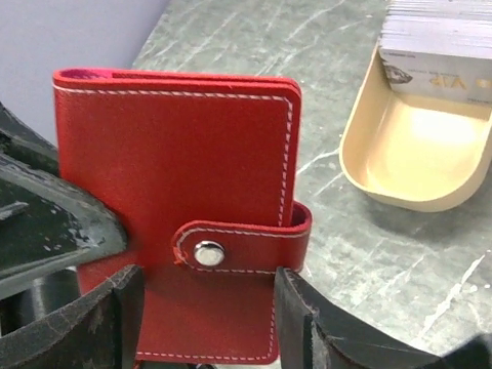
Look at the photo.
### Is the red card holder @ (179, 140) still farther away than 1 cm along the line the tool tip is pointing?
yep

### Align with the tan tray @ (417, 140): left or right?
right

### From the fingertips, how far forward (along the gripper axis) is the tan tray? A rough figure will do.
20 cm

